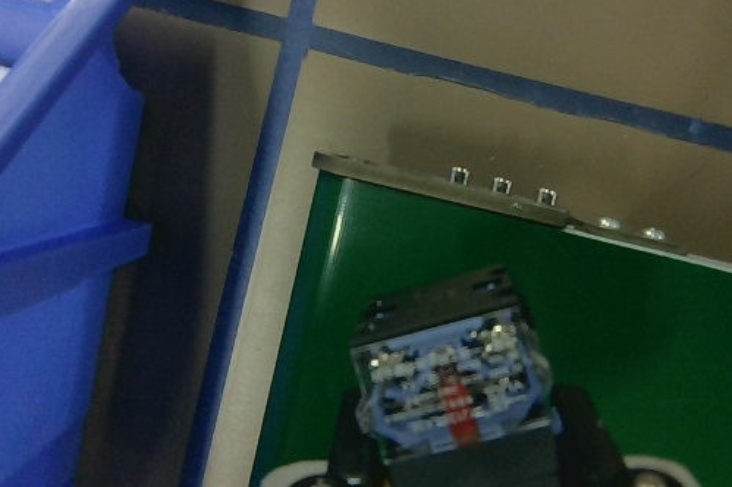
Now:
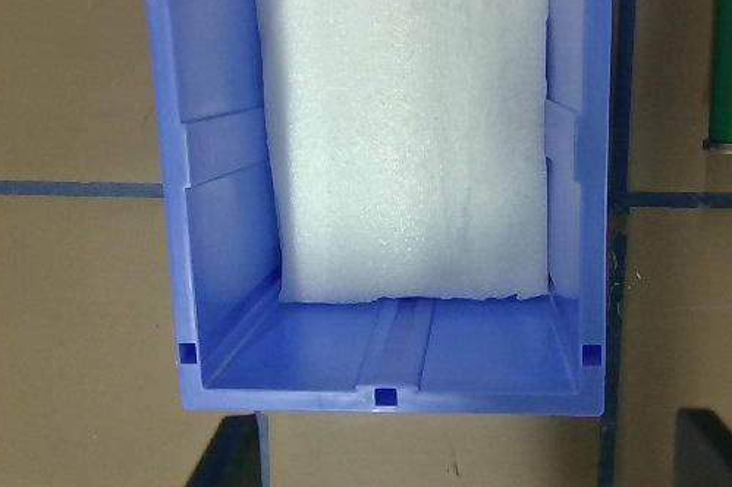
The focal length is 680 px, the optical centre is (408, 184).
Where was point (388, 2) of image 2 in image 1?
out of view
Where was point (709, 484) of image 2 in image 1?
on the gripper
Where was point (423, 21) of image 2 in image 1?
out of view
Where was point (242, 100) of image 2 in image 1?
out of view
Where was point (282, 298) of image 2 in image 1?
out of view
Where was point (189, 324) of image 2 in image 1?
out of view
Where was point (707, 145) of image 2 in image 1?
out of view
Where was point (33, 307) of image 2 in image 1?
out of view
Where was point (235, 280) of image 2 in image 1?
out of view
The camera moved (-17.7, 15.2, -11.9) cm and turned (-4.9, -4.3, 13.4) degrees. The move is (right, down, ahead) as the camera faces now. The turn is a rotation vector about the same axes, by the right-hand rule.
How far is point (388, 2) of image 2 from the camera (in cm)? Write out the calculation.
In image 1: out of view, so can't triangulate
Depth by eye ≈ 39.8 cm
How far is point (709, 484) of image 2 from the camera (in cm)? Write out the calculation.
In image 1: it moves with the camera, so can't triangulate
Depth by eye ≈ 12.8 cm
